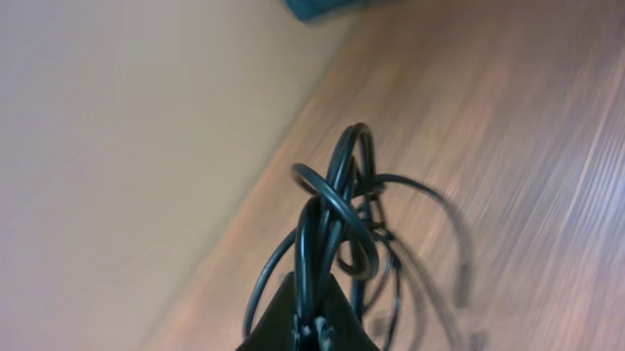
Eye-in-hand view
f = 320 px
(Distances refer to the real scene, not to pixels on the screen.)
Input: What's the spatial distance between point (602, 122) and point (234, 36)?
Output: About 56.6 centimetres
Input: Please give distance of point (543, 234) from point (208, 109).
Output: About 53.4 centimetres
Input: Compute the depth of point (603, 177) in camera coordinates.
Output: About 34.1 centimetres
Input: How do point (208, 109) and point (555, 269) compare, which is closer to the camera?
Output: Point (555, 269)
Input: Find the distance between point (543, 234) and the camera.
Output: About 34.5 centimetres
